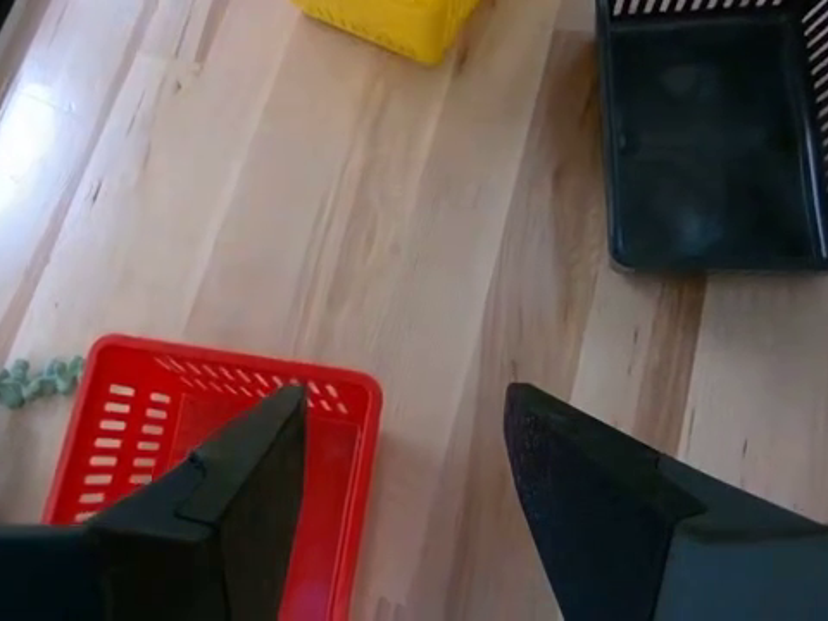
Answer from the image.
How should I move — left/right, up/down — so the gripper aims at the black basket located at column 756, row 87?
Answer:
right: 17.1 centimetres, up: 6.8 centimetres
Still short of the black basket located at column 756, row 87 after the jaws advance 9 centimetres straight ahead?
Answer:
yes
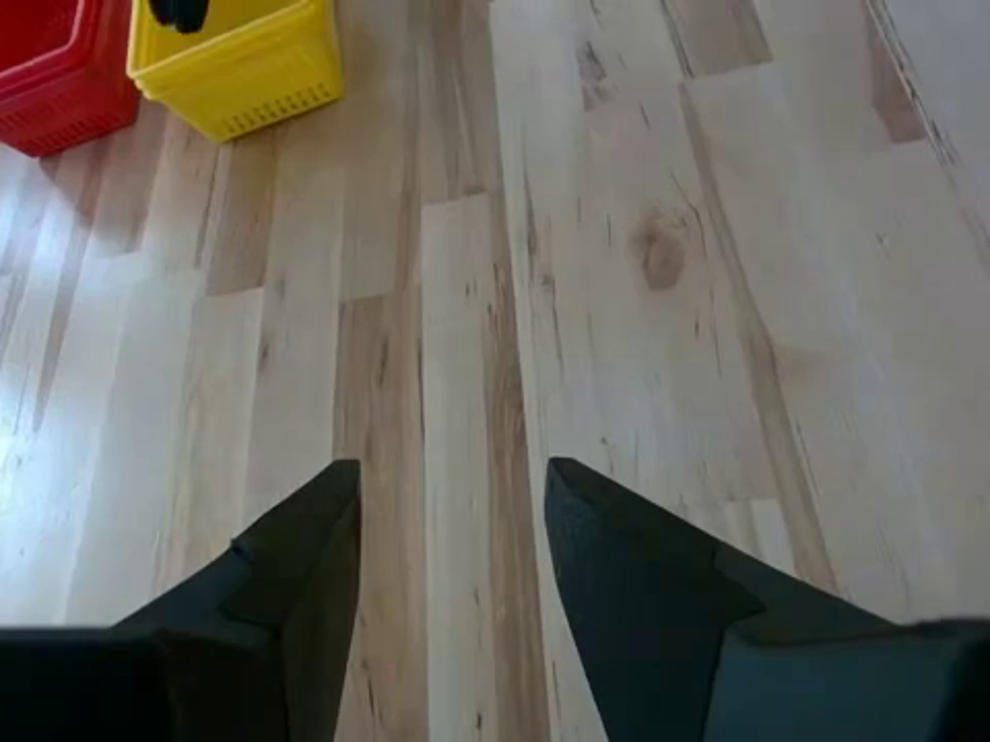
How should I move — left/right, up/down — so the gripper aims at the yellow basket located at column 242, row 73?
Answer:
left: 10.2 centimetres, up: 8.9 centimetres
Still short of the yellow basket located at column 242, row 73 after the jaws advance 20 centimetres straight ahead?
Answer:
yes
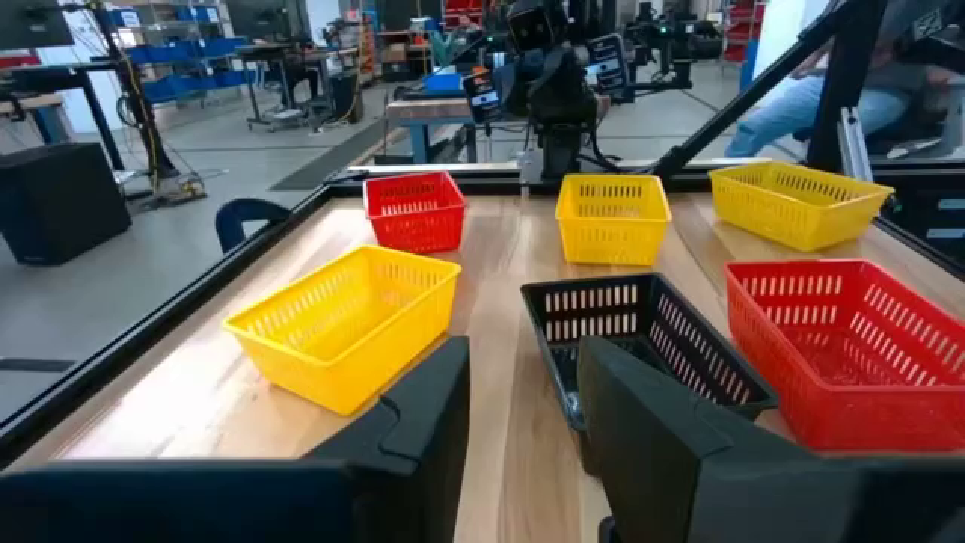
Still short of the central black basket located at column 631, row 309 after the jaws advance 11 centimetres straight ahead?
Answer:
yes
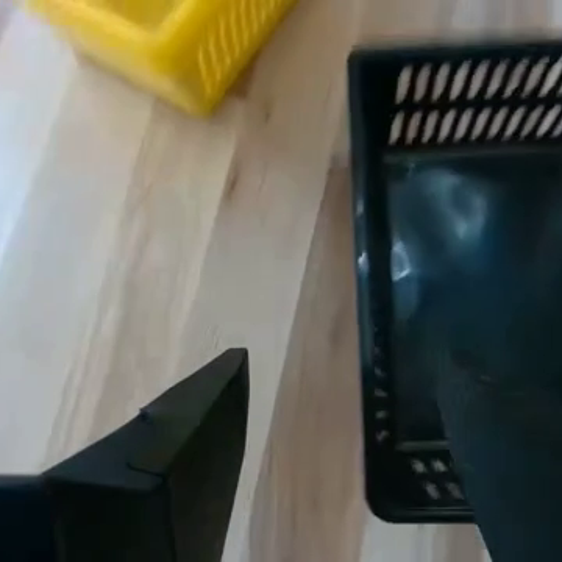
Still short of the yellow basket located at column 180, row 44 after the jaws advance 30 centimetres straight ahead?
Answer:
no
